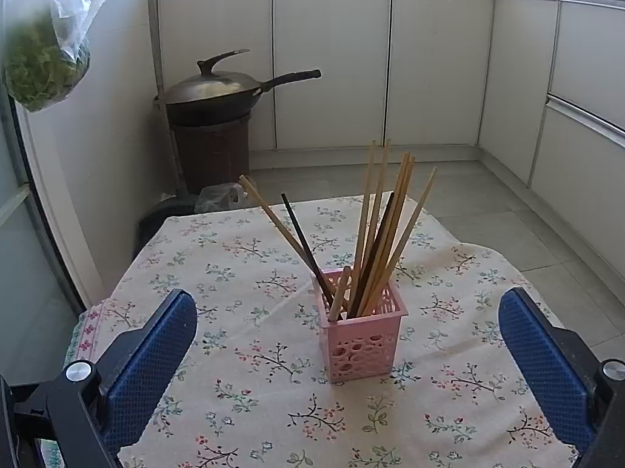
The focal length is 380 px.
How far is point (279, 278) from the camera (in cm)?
48.5
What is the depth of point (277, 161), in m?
1.382
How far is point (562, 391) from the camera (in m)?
0.069
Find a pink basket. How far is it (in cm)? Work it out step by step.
Location: (357, 347)
Edge pixels: (320, 334), (400, 326)
Size in pixels = √((400 - 320)² + (334 - 326)²) = 80 px
Physical size ≈ 7.4 cm
Distance from the camera = focal length × physical size / size in pixels = 380 × 7.4 / 80 = 35.1 cm
